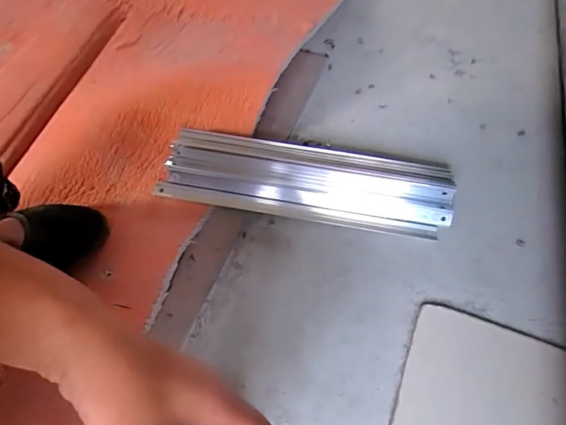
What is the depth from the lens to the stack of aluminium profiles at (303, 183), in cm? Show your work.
Edge pixels: (165, 164), (452, 202)
Actual size parallel to the image plane ≈ 35.9 cm
Size in the image = √((452 − 165)² + (202 − 164)²) = 290 px
Focal length ≈ 400 px
Distance = focal length × actual size ÷ size in the image = 400 × 35.9 ÷ 290 = 49.5 cm
